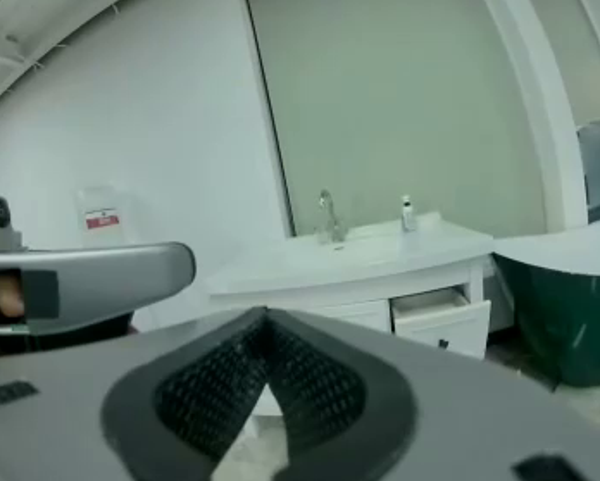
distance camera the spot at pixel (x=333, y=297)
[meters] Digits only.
0.822

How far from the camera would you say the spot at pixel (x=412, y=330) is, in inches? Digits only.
27.2

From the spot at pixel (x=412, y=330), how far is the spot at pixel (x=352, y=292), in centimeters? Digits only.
20.7

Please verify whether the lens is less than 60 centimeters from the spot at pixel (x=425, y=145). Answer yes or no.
No.

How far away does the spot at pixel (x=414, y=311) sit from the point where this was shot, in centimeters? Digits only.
85.9

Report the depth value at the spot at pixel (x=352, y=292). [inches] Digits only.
31.9

